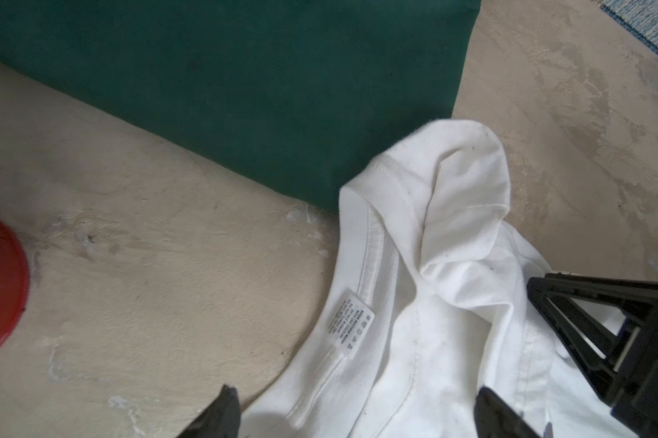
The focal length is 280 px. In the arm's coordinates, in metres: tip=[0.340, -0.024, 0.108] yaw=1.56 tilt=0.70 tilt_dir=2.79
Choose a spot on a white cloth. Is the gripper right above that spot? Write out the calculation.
White cloth: pixel (360, 426)
Where the gripper would land: (317, 354)
Gap right in the image ≈ 0.028 m
Gap up in the image ≈ -0.043 m
Image right, in the arm's axes = (cos(yaw), sin(yaw)) = (cos(1.56), sin(1.56)) = (0.011, 1.000)
Image up, in the arm's axes = (-sin(yaw), cos(yaw)) = (-1.000, 0.011)
Move = gap right × image right + gap up × image up = 0.028 × (0.011, 1.000) + (-0.043) × (-1.000, 0.011) = (0.043, 0.028) m
New position = tip + move = (0.340, -0.024) + (0.043, 0.028) = (0.383, 0.004) m
Distance to move = √(0.043² + 0.028²) = 0.051 m
Lined up (within 0.02 m)? 0.051 ≥ 0.02, so no
